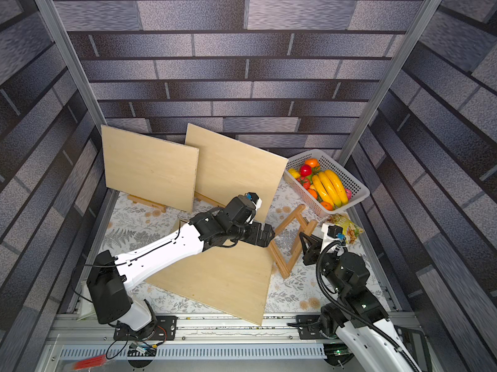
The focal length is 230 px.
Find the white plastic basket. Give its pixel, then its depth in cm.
(322, 183), 105.3 cm
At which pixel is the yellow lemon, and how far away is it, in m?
(292, 170), 1.125 m
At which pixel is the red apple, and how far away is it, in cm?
(306, 169), 107.1 cm
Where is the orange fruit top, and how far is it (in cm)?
(313, 162), 113.0 cm
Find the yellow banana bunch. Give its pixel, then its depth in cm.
(328, 184), 103.5 cm
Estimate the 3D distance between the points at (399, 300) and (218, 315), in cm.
68.8
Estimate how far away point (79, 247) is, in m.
0.905
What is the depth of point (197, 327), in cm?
77.2
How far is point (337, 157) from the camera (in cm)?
121.5
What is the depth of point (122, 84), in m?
0.920
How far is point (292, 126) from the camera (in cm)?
108.5
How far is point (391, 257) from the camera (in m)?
0.885
